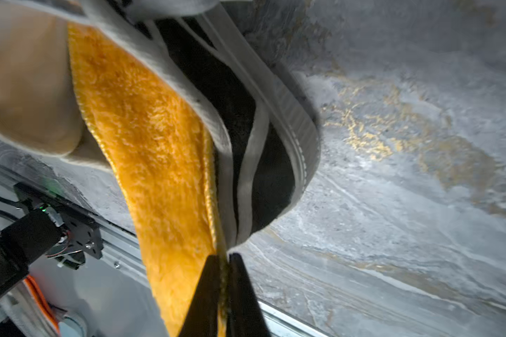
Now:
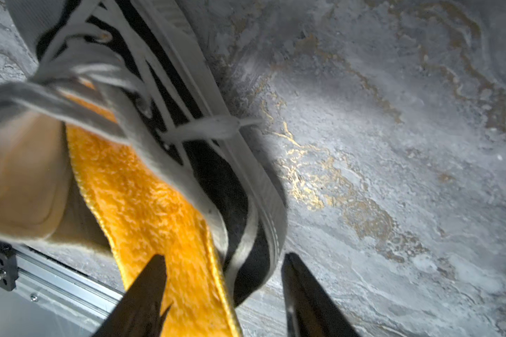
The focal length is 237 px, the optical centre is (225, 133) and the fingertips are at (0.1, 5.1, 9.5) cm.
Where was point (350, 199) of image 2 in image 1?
[428, 140]
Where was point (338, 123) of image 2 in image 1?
[401, 43]
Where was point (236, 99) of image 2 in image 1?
[273, 42]
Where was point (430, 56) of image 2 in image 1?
out of view
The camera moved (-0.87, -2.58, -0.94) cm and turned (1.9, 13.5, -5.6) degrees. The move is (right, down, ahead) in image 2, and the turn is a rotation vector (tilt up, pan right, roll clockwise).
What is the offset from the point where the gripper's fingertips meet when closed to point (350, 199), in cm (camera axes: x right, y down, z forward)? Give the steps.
Same point in image 1: (428, 140)
Lens distortion: small, but non-square pixels can throw off triangulation
Estimated depth: about 16.8 cm
Right of the camera: about 8.9 cm
Down from the camera: about 4.4 cm
From the fingertips = (right, down, depth) - fingertips = (8.9, 4.4, 16.8) - (0.1, 5.1, 9.5) = (8.8, -0.7, 7.3) cm
Would closing now pinch that exact spot? no
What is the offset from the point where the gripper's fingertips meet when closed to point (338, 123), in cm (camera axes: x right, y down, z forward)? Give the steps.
Same point in image 1: (401, 43)
Lens distortion: small, but non-square pixels can throw off triangulation
Estimated depth: about 15.5 cm
Right of the camera = (x - centre x) * depth / focal length = (338 - 225) * 15.5 / 237 = 7.4 cm
Down from the camera = (y - centre y) * depth / focal length = (123 - 133) * 15.5 / 237 = -0.7 cm
From the fingertips = (right, down, depth) - fingertips = (7.4, -0.7, 15.5) - (0.1, 5.1, 9.5) = (7.3, -5.8, 6.0) cm
Would closing now pinch that exact spot? no
